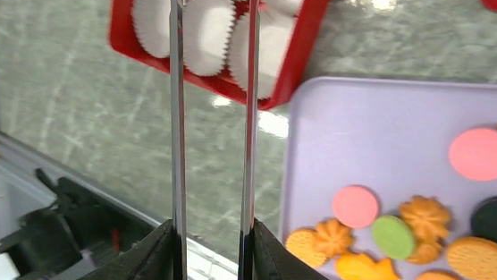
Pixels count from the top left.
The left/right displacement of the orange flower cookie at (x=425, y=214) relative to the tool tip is 18.4 centimetres to the right.
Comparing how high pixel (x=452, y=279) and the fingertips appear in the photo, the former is lower.
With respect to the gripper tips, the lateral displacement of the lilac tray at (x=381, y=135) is 14.9 centimetres to the right.
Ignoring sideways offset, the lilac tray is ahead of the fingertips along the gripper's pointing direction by 16.5 centimetres.
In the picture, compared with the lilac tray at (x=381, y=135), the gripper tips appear lower.
